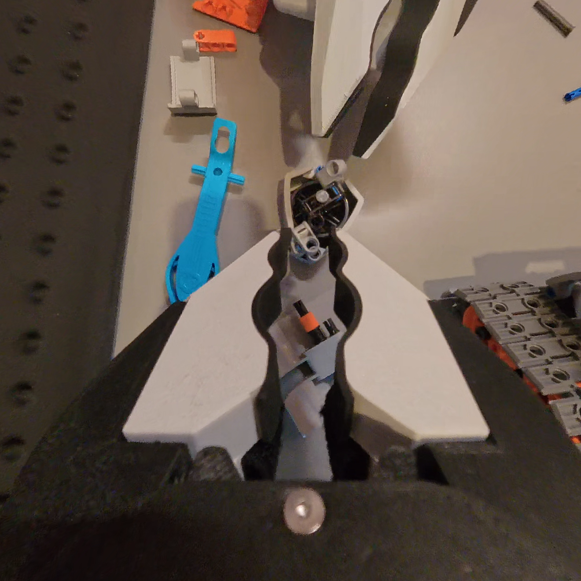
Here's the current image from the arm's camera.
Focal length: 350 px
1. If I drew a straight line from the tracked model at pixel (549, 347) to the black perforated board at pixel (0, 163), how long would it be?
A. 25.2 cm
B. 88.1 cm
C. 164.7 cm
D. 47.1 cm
A
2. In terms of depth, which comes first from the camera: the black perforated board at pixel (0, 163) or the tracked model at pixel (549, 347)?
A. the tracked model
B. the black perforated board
A
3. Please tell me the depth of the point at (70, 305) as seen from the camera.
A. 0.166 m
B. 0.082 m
A
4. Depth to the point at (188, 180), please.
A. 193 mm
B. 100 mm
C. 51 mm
A
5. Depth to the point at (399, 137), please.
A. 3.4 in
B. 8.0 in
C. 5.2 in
B
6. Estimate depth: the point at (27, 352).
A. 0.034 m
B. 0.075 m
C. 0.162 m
C
